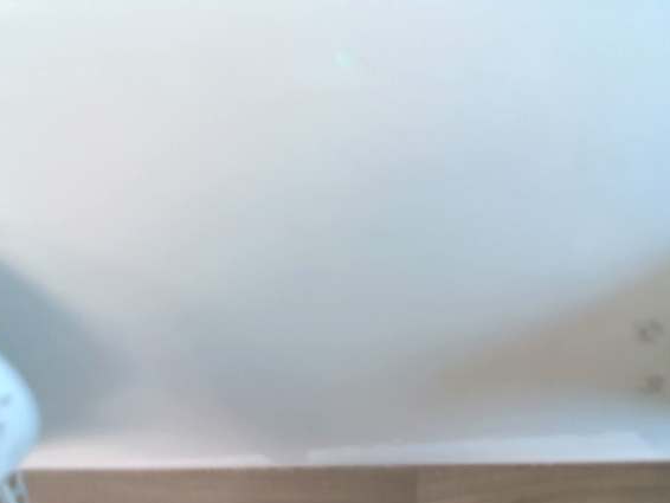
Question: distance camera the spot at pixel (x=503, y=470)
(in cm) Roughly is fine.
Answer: about 90 centimetres

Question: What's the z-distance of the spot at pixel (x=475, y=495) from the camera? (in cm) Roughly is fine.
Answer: about 90 centimetres

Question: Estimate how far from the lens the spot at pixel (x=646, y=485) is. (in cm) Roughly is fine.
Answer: about 90 centimetres

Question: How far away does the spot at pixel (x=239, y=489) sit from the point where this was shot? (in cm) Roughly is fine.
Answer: about 89 centimetres

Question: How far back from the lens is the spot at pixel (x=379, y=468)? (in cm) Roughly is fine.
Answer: about 90 centimetres

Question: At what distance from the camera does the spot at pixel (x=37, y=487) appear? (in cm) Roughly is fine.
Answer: about 88 centimetres

